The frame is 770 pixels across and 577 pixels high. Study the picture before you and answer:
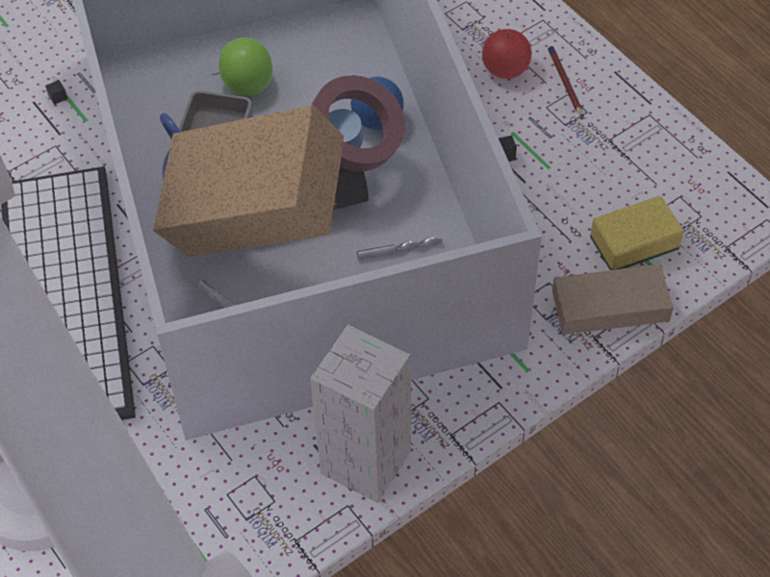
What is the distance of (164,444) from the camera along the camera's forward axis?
1.641 metres

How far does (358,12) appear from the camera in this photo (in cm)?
199.8

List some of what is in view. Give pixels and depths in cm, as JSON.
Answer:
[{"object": "pen", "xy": [565, 80], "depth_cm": 191.8}]

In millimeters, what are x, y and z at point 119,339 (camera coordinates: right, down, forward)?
(-303, 59, 1701)

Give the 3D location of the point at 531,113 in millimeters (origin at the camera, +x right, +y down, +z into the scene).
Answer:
(187, -223, 1899)

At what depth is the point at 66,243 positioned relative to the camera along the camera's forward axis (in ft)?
5.822

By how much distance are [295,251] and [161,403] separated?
0.824ft

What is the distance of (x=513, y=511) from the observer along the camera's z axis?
2.473 metres

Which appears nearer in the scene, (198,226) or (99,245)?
(198,226)

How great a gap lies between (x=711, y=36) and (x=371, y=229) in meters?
1.511

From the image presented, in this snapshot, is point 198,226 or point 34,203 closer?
point 198,226

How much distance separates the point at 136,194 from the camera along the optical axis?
6.010ft

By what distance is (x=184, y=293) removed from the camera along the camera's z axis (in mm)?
1749

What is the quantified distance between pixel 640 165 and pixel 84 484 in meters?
1.082

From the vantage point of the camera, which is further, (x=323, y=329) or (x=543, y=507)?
(x=543, y=507)

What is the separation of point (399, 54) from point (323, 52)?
0.102 meters

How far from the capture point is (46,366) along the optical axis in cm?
94.6

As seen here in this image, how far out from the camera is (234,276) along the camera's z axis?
5.779 ft
